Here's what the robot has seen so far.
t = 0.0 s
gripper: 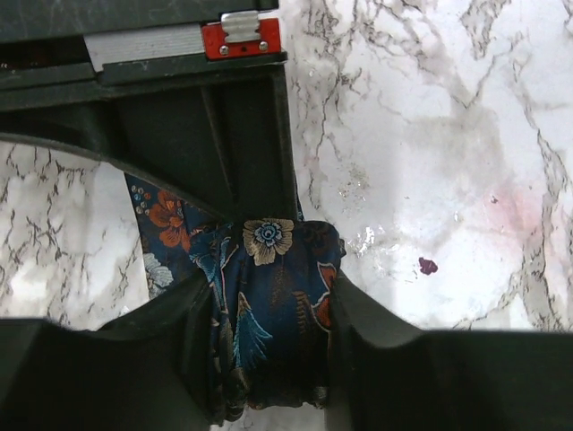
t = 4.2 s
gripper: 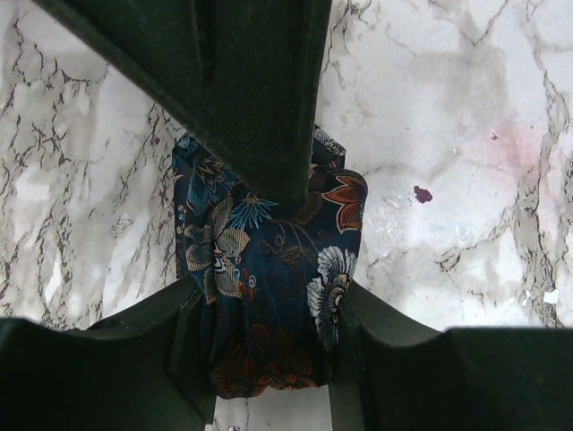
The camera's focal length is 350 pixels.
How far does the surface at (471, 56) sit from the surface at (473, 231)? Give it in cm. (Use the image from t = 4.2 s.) About 9.4 cm
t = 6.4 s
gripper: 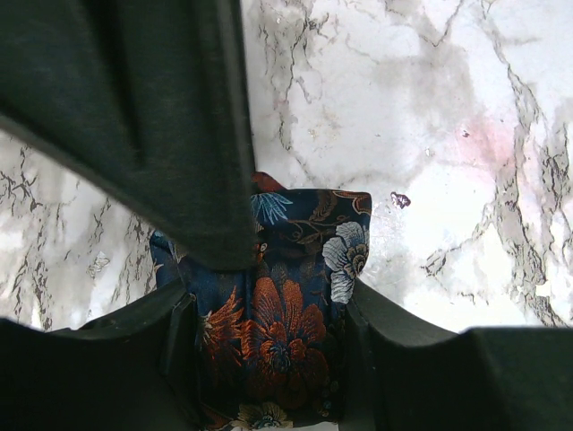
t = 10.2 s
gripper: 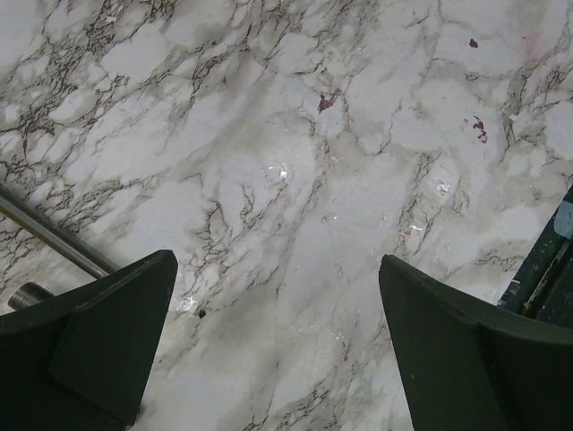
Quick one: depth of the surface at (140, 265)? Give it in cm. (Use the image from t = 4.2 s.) About 15.7 cm
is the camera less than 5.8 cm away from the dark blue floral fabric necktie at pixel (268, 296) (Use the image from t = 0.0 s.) No
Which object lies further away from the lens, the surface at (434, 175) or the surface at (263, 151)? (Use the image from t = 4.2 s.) The surface at (434, 175)
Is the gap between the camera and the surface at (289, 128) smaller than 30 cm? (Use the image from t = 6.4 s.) Yes
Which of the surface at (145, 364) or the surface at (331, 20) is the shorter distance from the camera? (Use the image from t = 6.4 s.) The surface at (145, 364)
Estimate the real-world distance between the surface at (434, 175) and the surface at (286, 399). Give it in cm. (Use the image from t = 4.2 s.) About 12.4 cm
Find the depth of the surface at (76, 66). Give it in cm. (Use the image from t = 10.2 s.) About 28.8 cm
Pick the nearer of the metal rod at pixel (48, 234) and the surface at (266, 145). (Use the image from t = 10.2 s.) The metal rod at pixel (48, 234)
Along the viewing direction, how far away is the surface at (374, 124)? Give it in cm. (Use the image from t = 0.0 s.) About 18.1 cm
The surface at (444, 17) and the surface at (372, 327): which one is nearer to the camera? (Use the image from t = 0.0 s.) The surface at (372, 327)
